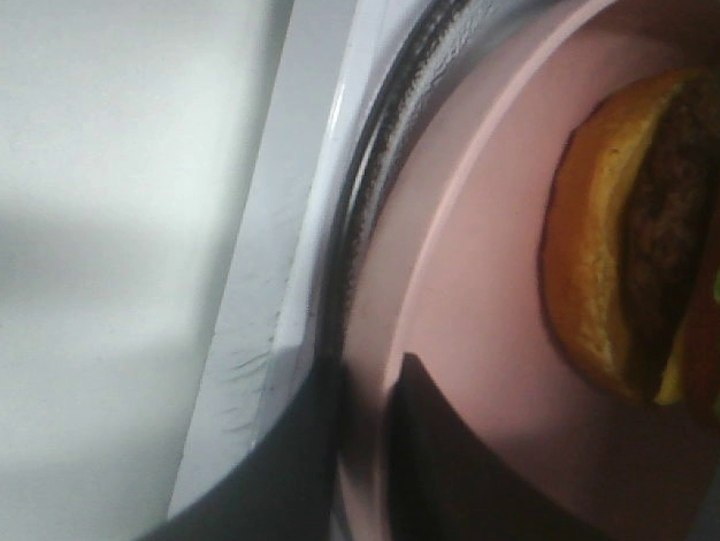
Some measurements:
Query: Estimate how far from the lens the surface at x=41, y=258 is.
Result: It's 14.0 cm away.
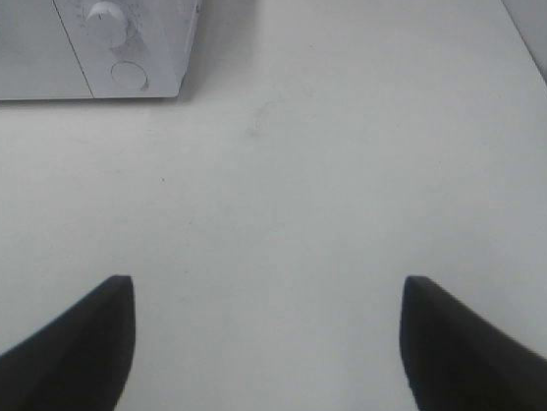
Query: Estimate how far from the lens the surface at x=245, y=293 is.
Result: It's 39.2 cm away.
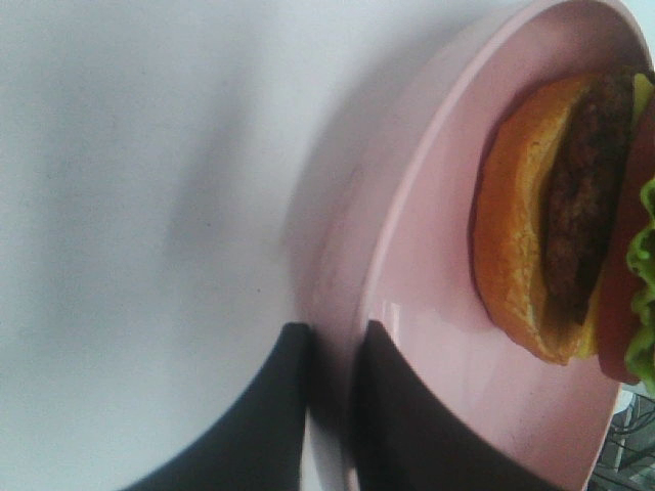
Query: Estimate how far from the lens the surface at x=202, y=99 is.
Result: It's 13.7 cm away.
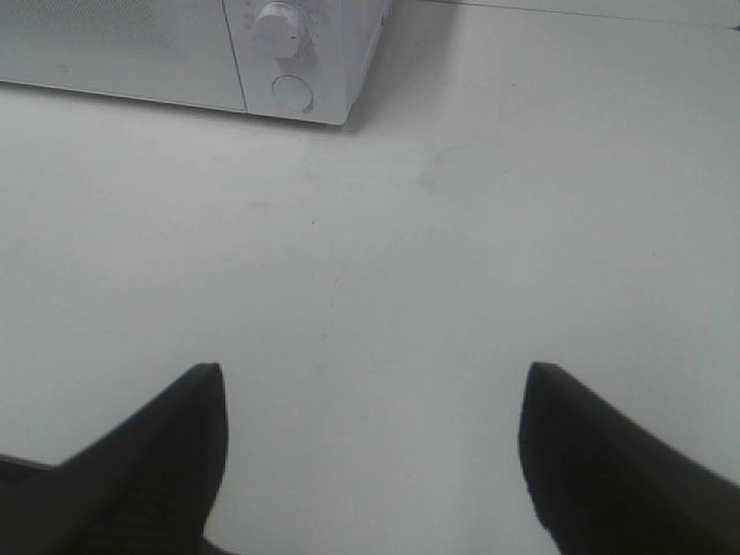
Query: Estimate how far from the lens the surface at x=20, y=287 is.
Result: It's 42.8 cm away.
